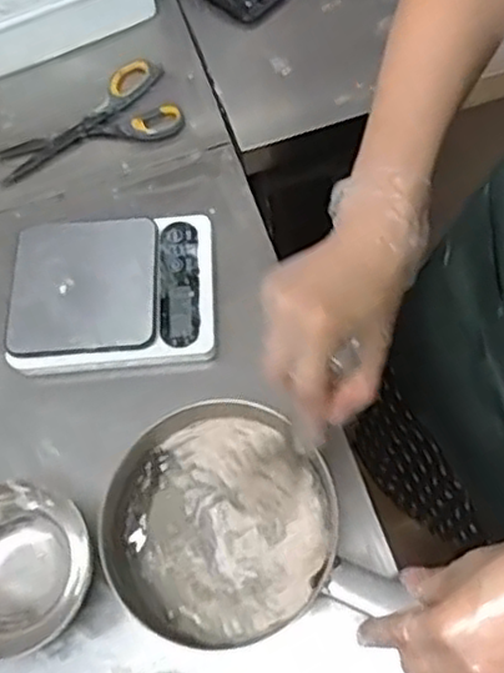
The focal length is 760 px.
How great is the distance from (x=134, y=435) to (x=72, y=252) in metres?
0.165

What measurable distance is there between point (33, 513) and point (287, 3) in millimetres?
576

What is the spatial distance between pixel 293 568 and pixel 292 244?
47.7 cm

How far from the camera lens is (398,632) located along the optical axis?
46.8 centimetres

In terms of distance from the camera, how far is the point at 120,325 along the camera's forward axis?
63.6 cm

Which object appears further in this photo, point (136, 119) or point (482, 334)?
point (136, 119)

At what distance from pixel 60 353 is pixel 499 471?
18.73 inches

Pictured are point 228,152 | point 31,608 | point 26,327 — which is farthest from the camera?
point 228,152

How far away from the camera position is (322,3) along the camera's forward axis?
809mm

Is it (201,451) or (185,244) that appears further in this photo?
(185,244)

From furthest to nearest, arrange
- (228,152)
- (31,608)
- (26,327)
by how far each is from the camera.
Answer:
1. (228,152)
2. (26,327)
3. (31,608)

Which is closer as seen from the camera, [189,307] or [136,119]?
[189,307]

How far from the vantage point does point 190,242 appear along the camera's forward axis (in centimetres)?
68.3

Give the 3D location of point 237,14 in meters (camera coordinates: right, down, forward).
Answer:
(-0.016, -0.352, 0.799)

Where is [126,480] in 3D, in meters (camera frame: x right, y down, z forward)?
(-0.087, 0.098, 0.562)

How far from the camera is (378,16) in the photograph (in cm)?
80.6

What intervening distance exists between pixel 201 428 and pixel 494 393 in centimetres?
23.5

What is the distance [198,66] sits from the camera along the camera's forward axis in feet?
2.559

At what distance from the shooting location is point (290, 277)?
0.470 m

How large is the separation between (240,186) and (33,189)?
20.3 cm

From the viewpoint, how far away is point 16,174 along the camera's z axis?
750 mm

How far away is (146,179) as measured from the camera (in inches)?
28.93

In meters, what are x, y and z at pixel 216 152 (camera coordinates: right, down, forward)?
(-0.034, -0.181, 0.737)
